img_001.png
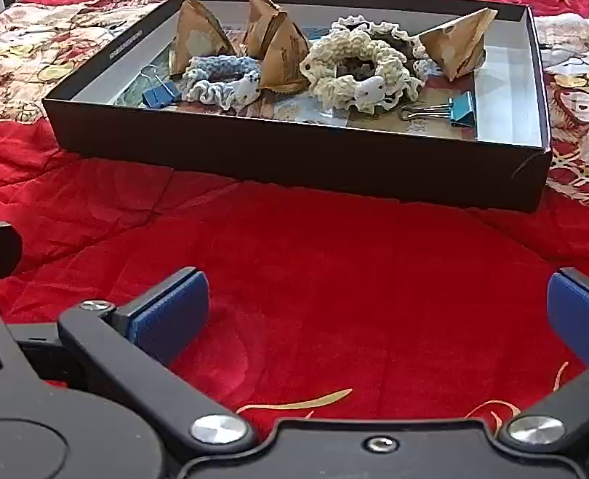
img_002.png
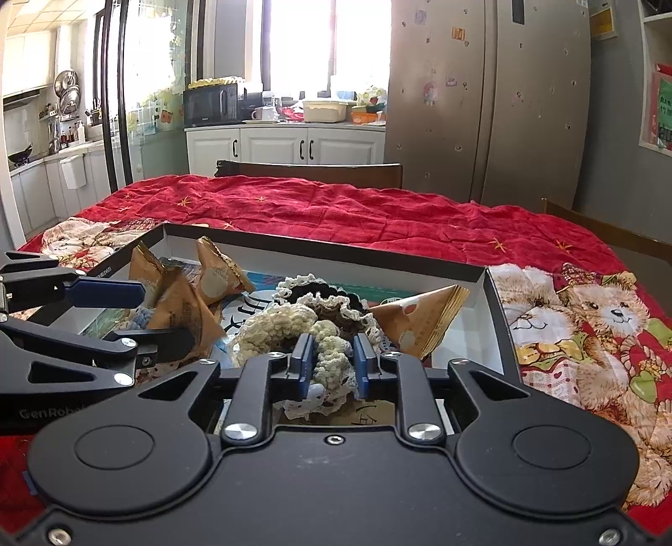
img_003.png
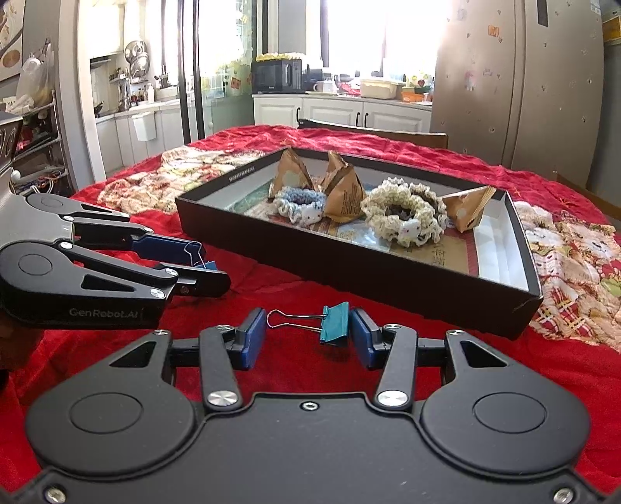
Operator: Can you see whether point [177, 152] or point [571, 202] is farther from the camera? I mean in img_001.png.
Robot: Point [177, 152].
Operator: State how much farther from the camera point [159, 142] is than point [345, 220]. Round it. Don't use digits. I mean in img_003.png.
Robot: Two hundred twenty-five centimetres.
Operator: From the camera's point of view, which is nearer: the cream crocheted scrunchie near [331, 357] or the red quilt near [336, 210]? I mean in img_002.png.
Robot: The cream crocheted scrunchie.
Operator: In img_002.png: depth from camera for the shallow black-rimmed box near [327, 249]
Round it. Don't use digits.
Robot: Twenty-six centimetres.
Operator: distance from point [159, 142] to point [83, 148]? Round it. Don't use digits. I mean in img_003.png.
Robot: One hundred fifty-nine centimetres.
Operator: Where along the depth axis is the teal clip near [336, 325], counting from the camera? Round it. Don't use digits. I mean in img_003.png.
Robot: Fifteen centimetres.
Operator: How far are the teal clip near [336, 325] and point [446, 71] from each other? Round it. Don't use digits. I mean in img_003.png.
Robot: One hundred forty-one centimetres.
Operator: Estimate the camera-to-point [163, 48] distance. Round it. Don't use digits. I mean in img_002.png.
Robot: One hundred fifty-four centimetres.
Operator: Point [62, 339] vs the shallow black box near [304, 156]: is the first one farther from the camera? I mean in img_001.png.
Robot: No.
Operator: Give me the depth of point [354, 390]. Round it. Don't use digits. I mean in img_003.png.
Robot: Fourteen centimetres.
